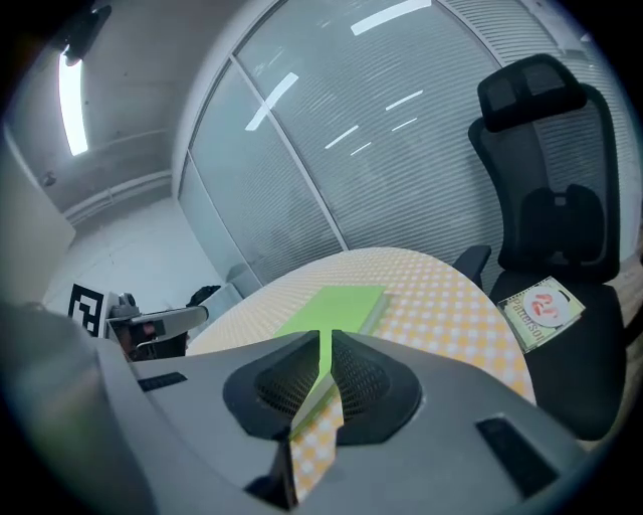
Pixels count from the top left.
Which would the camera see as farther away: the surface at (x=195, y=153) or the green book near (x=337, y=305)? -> the surface at (x=195, y=153)
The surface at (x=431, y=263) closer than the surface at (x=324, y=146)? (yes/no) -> yes
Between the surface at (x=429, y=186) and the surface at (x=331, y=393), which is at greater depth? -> the surface at (x=429, y=186)
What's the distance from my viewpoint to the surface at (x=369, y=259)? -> about 43.2 centimetres
